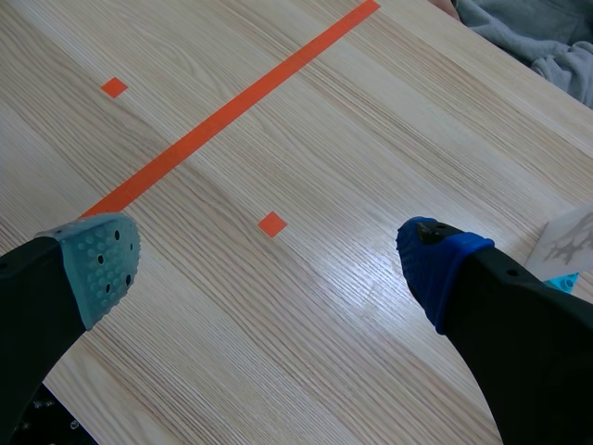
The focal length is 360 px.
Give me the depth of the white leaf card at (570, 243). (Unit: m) 0.311 meters
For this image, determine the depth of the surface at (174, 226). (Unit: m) 0.319 meters
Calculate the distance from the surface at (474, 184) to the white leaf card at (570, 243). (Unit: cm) 10.4 centimeters
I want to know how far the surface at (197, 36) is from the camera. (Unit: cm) 40.8 centimeters
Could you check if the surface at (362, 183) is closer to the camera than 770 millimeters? yes
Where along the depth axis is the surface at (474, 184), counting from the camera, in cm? 38.2 centimeters
